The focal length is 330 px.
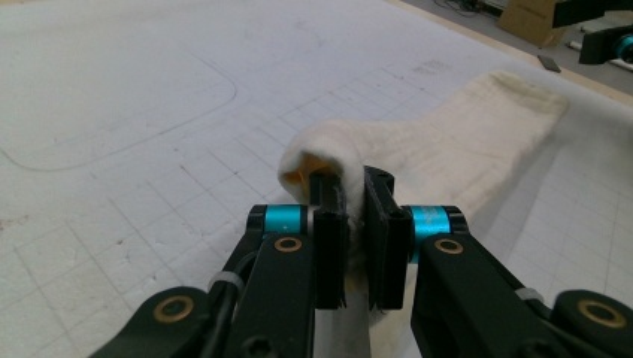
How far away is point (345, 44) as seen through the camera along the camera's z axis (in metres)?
0.342

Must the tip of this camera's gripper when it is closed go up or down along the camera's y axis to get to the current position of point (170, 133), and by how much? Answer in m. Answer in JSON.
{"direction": "up", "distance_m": 0.036}

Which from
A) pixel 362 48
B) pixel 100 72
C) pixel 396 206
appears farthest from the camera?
pixel 362 48

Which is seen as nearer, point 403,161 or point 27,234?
point 27,234

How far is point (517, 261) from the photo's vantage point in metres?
0.177

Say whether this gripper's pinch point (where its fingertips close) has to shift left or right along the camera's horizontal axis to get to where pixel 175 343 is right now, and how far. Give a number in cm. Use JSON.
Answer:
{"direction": "left", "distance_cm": 3.0}

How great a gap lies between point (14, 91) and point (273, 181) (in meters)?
0.180

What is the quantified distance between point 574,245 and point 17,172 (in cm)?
31.3

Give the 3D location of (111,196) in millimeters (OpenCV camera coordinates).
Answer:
(-105, 9, 164)

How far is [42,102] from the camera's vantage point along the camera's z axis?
0.671 feet

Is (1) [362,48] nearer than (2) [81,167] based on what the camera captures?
No

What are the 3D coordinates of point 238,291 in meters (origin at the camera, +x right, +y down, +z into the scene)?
(-0.016, 0.022, 0.064)

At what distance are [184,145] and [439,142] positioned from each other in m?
0.169

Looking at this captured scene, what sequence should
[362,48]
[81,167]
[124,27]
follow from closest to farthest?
[81,167]
[124,27]
[362,48]

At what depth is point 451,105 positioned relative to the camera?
0.870 ft

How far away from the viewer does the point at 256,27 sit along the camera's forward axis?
0.335 m

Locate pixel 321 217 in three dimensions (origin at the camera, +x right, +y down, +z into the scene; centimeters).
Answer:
(0.1, 1.0, 8.3)

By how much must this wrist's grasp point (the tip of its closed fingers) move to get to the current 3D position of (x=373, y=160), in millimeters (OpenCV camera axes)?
(25, -19, 83)

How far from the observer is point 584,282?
17.5 centimetres

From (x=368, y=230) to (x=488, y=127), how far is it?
201 mm

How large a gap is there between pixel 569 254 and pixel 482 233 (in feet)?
0.173

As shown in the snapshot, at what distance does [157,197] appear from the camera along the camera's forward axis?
0.552ft

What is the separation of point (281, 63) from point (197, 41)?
80 mm

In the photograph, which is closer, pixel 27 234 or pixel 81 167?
pixel 27 234

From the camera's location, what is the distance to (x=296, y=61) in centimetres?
29.6

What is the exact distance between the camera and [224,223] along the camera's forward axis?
164mm

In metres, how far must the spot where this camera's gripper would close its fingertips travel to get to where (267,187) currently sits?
0.081
